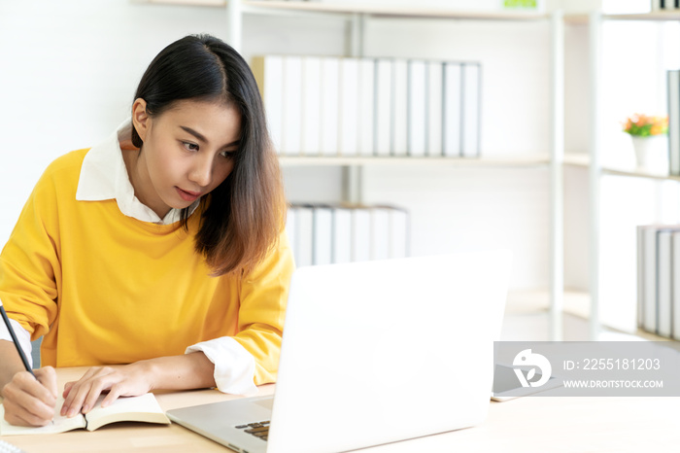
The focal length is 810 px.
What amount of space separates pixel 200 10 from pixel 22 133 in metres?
0.67

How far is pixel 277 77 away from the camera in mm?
2410

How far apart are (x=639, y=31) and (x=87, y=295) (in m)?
2.11

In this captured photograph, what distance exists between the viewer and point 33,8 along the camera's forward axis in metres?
2.42

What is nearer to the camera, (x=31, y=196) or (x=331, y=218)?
(x=31, y=196)

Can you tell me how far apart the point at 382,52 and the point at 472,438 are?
190 centimetres

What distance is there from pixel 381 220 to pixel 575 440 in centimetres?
153

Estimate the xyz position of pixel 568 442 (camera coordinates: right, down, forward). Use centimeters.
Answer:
(30, 28, 105)

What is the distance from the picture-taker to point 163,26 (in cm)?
254

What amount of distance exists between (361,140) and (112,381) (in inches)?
59.6

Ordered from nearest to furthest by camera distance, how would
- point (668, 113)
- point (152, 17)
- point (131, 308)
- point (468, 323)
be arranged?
point (468, 323), point (131, 308), point (668, 113), point (152, 17)

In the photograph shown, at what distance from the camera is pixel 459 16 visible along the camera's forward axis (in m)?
2.57

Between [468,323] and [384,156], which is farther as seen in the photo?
[384,156]

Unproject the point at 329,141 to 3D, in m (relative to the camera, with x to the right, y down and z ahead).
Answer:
(-0.03, -0.26, 2.48)

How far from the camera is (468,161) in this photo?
2535mm

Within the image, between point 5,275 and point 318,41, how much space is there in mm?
1561

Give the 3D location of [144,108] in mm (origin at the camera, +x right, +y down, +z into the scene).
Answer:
(-339, -205, 1400)

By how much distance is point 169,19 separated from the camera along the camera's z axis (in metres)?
2.54

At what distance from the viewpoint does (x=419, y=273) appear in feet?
3.16

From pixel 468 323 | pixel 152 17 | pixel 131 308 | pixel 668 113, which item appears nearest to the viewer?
pixel 468 323

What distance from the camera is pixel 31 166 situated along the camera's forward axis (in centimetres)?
245

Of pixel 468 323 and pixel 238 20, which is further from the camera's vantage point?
pixel 238 20

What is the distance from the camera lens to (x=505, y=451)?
1.01 m
